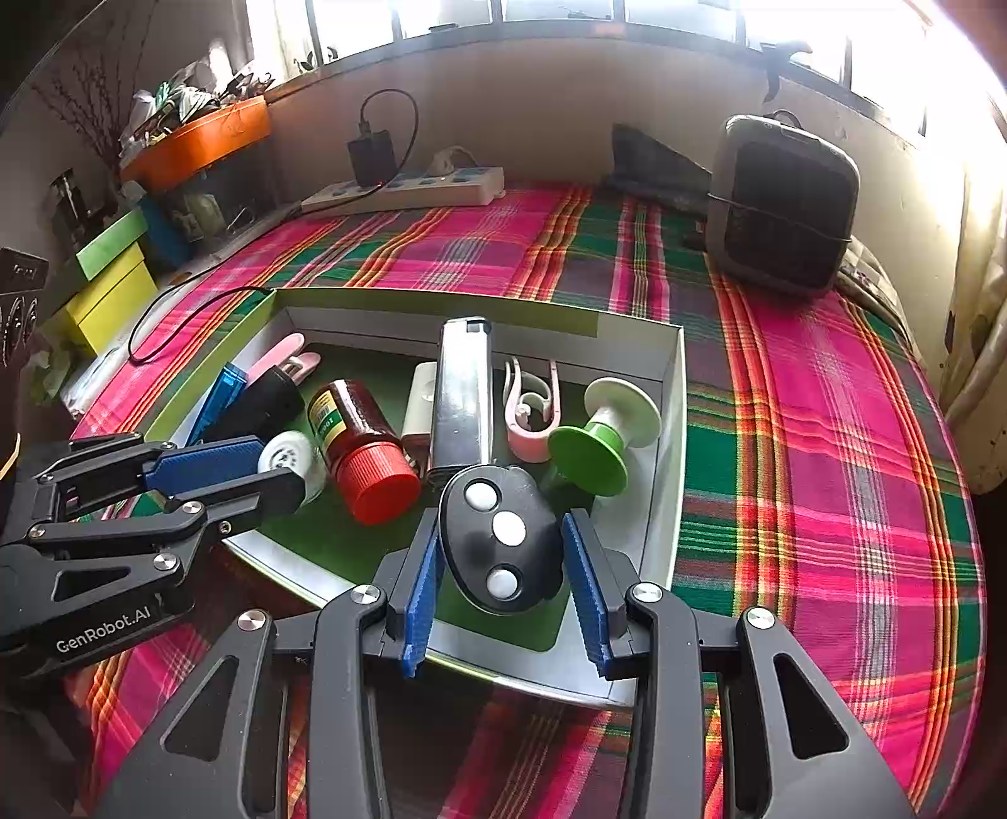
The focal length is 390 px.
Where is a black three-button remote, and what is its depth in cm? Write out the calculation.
Pixel: (497, 545)
Edges: (471, 467), (530, 608)
Apparent size = √((530 − 471)² + (608 − 467)²) = 153 px
Real size ≈ 4.6 cm
Depth = focal length × real size ÷ apparent size = 390 × 4.6 ÷ 153 = 11.7 cm
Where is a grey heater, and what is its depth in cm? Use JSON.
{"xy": [780, 202], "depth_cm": 18.4}
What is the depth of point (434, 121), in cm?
38.1
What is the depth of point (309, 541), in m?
0.14
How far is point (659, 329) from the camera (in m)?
0.15
